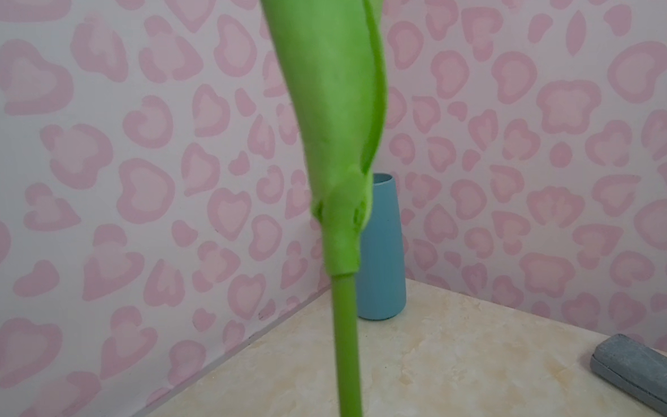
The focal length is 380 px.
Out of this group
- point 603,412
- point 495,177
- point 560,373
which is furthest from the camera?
point 495,177

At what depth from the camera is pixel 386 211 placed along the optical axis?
1.866 feet

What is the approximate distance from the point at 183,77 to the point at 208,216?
170mm

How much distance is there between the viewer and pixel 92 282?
47.0 centimetres

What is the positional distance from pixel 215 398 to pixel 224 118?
0.354 metres

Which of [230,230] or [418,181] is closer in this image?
[230,230]

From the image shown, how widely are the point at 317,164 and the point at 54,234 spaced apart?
466mm

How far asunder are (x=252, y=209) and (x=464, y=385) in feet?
1.306

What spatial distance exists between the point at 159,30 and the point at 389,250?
15.57 inches

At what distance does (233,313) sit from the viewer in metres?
0.615

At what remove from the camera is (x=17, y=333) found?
16.68 inches

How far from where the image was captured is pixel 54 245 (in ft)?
1.448

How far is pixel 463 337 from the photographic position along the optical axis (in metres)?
0.551

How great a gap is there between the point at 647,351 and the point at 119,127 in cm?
69.4

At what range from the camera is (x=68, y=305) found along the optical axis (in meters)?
0.454

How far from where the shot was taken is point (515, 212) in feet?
2.072

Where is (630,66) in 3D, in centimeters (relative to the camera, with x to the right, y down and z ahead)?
(40.9, -18.3, 48.4)

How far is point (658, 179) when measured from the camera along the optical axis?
0.487 metres

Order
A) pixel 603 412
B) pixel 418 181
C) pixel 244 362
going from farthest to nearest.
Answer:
1. pixel 418 181
2. pixel 244 362
3. pixel 603 412

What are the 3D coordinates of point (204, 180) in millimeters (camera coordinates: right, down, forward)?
(-172, -33, 560)

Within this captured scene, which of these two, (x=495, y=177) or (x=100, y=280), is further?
(x=495, y=177)

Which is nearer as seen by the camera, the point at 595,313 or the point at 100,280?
the point at 100,280

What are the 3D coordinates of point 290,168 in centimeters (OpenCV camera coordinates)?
(-6.8, -6.1, 67.3)
